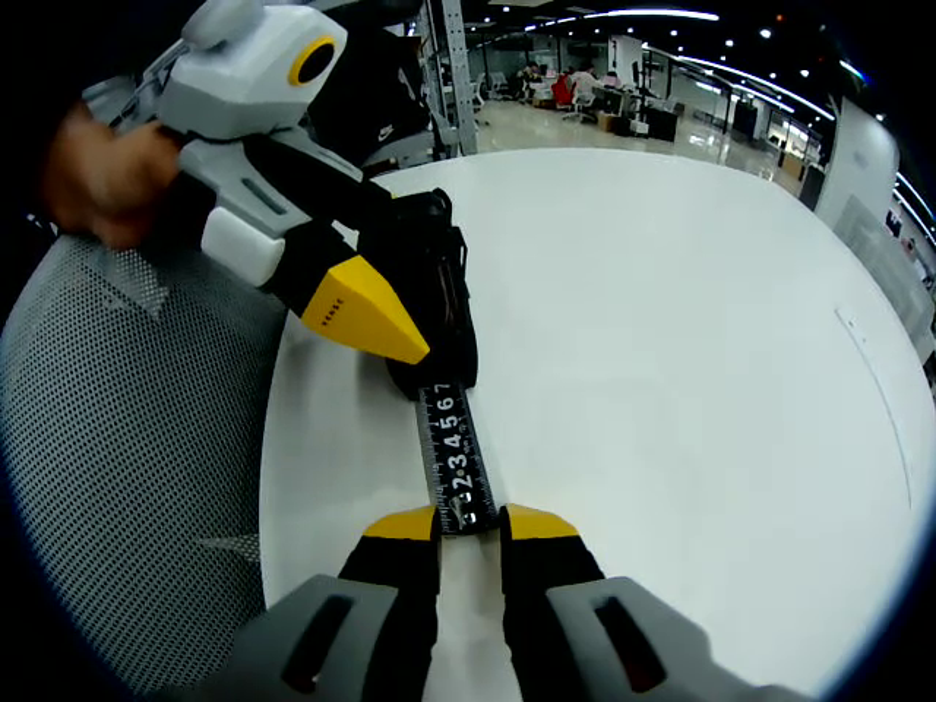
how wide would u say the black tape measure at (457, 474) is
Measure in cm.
It's about 2.4cm across.
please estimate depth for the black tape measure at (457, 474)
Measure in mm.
Roughly 119mm from the viewpoint.
